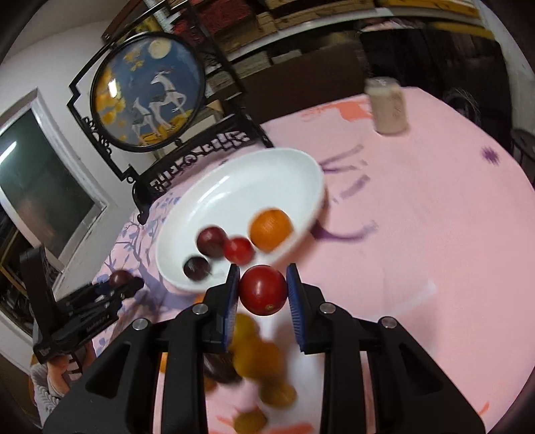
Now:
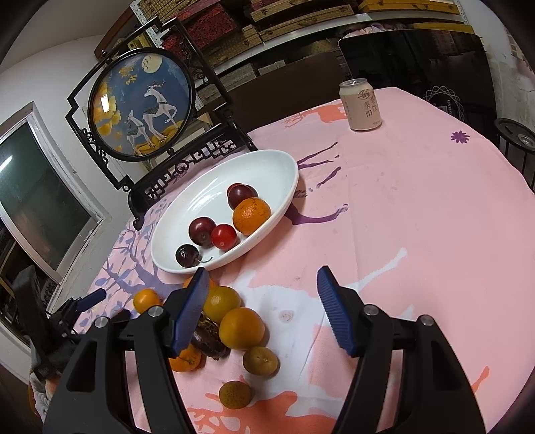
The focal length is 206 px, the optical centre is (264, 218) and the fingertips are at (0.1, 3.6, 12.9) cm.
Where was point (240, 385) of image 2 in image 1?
[255, 416]
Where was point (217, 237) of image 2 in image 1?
[231, 251]
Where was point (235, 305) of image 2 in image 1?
[252, 333]
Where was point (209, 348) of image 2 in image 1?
[219, 376]
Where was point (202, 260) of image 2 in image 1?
[212, 273]
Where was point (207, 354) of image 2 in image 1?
[218, 381]
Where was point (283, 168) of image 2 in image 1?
[304, 173]
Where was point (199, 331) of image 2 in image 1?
[211, 359]
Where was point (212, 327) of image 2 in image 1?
[226, 355]
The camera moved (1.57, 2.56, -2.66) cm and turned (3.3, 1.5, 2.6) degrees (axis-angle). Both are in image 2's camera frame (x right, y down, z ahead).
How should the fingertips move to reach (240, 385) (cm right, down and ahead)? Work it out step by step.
Same point in image 1: (255, 416)
Lens distortion: too large to triangulate
Depth: about 11.6 cm
Right of the camera: about -1.8 cm
Down from the camera: about 12.6 cm
From the fingertips = (right, down, depth) - fingertips = (-1.8, 12.6, 11.6) - (0.1, 3.6, 12.9) = (-1.9, 9.0, -1.3) cm
Would the fingertips close on that exact spot? no
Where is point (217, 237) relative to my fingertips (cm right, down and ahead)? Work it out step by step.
Same point in image 1: (231, 251)
Lens distortion: small
Without the rotation = (231, 251) rotated by (-3.3, -1.5, -2.6) degrees = (227, 265)
Parallax in y = 265 - 237 = 28 px
Pixels from centre = 265 - 218 = 47 px
Depth = (focal length * move down - pixels from centre * move ahead) / parallax = (206 * 2.56 - 47 * (-2.66)) / 28 = (527.36 - (-125.02)) / 28 = 652.38 / 28 = 23.3 cm
Right of the camera: about -5.4 cm
Down from the camera: about 2.3 cm
From the fingertips = (right, down, depth) - fingertips = (-5.4, 2.3, 23.3) - (0.1, 3.6, 12.9) = (-5.5, -1.3, 10.4) cm
Would the fingertips close on that exact spot? no
